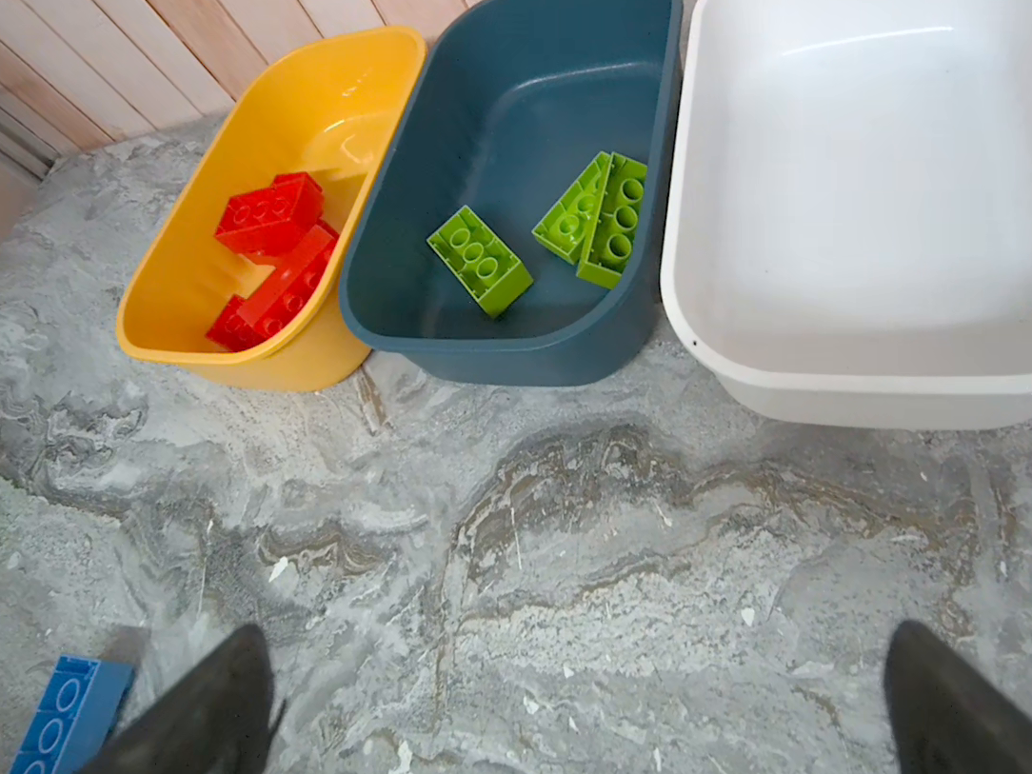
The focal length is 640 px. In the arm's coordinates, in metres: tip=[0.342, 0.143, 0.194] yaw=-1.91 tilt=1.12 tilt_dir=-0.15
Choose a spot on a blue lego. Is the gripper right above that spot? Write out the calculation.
Blue lego: at (89, 684)
Spot straight below the gripper: (763, 741)
Offset right in the picture ≈ -0.328 m
Offset up in the picture ≈ 0.024 m
Picture right, in the arm's axes = (cos(yaw), sin(yaw)) = (cos(-1.91), sin(-1.91)) = (-0.333, -0.943)
Picture up, in the arm's axes = (-sin(yaw), cos(yaw)) = (0.943, -0.333)
Move = offset right · picture right + offset up · picture up = -0.328 · (-0.333, -0.943) + 0.024 · (0.943, -0.333) = (0.132, 0.301) m
Target = tip + move = (0.342, 0.143) + (0.132, 0.301) = (0.474, 0.444) m
Distance to move = √(0.132² + 0.301²) = 0.329 m
Lined up (within 0.02 m)? 0.329 ≥ 0.02, so no
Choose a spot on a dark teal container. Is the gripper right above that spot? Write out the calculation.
Dark teal container: at (546, 85)
Spot straight below the gripper: (763, 741)
Offset right in the picture ≈ -0.093 m
Offset up in the picture ≈ 0.368 m
Picture right, in the arm's axes = (cos(yaw), sin(yaw)) = (cos(-1.91), sin(-1.91)) = (-0.333, -0.943)
Picture up, in the arm's axes = (-sin(yaw), cos(yaw)) = (0.943, -0.333)
Move = offset right · picture right + offset up · picture up = -0.093 · (-0.333, -0.943) + 0.368 · (0.943, -0.333) = (0.378, -0.035) m
Target = tip + move = (0.342, 0.143) + (0.378, -0.035) = (0.720, 0.108) m
Distance to move = √(0.378² + (-0.035)²) = 0.380 m
Lined up (within 0.02 m)? 0.380 ≥ 0.02, so no
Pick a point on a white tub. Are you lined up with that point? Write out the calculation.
White tub: at (915, 260)
Spot straight below the gripper: (763, 741)
Offset right in the picture ≈ 0.099 m
Offset up in the picture ≈ 0.179 m
Picture right, in the arm's axes = (cos(yaw), sin(yaw)) = (cos(-1.91), sin(-1.91)) = (-0.333, -0.943)
Picture up, in the arm's axes = (-sin(yaw), cos(yaw)) = (0.943, -0.333)
Move = offset right · picture right + offset up · picture up = 0.099 · (-0.333, -0.943) + 0.179 · (0.943, -0.333) = (0.136, -0.153) m
Target = tip + move = (0.342, 0.143) + (0.136, -0.153) = (0.478, -0.010) m
Distance to move = √(0.136² + (-0.153)²) = 0.205 m
Lined up (within 0.02 m)? 0.205 ≥ 0.02, so no
